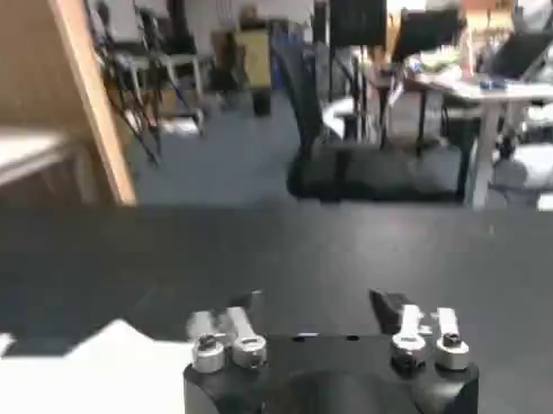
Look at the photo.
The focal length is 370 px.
Measured from the camera, the closer of the point at x=50, y=339 and the point at x=1, y=29 is the point at x=50, y=339.
The range from the camera to the point at x=168, y=280 is 38.6cm.
The real-world distance between the point at x=544, y=243 and the point at x=251, y=262 is approximately 32.8cm.
In this image, the depth of the point at x=251, y=262 is roughly 40.6cm.
The distance from the point at x=50, y=339 to the point at x=270, y=228 is 25.6cm.
In camera coordinates, the point at x=224, y=275 has a depth of 38.7cm.
